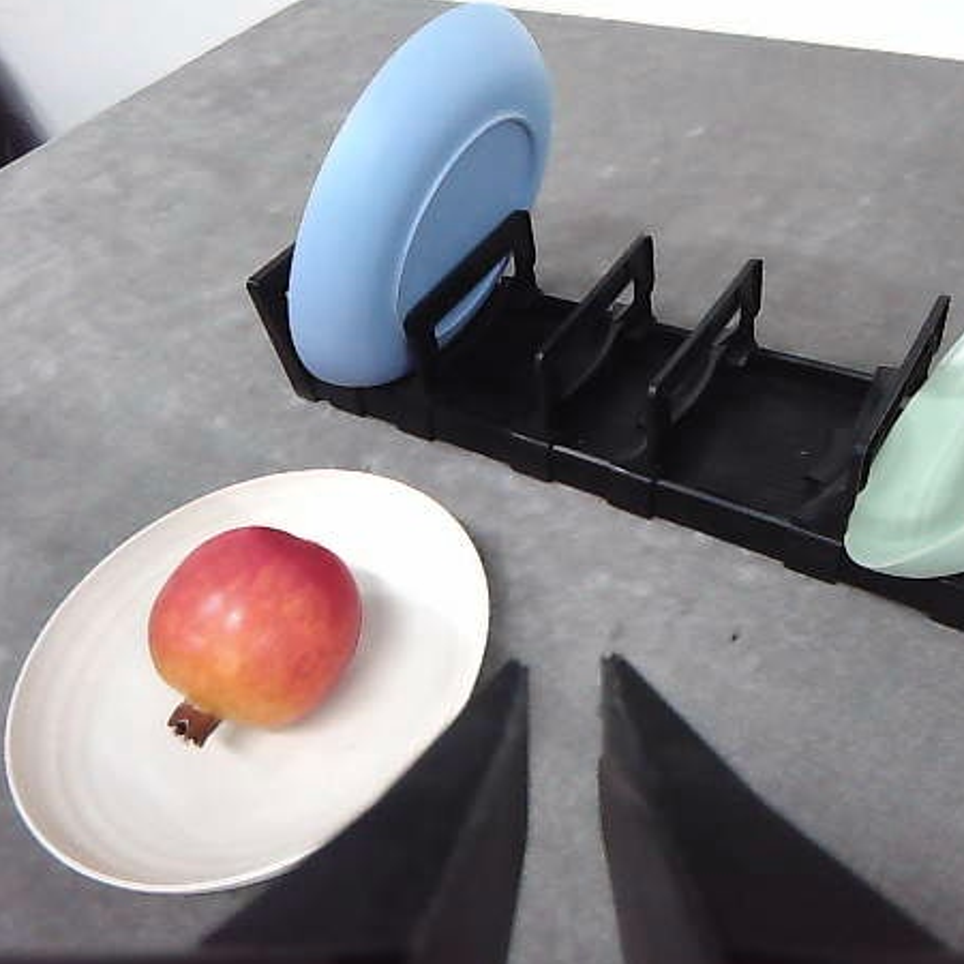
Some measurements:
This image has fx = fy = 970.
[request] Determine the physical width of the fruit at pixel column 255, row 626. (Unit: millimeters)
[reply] Around 77 mm, I'd say.
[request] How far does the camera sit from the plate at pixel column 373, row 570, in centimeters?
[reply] Estimated at 45.1 cm.
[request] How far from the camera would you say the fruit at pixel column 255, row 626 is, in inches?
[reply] Somewhere near 14.3 in.
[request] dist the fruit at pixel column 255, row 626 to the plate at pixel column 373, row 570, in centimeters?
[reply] Around 9.1 cm, point to point.
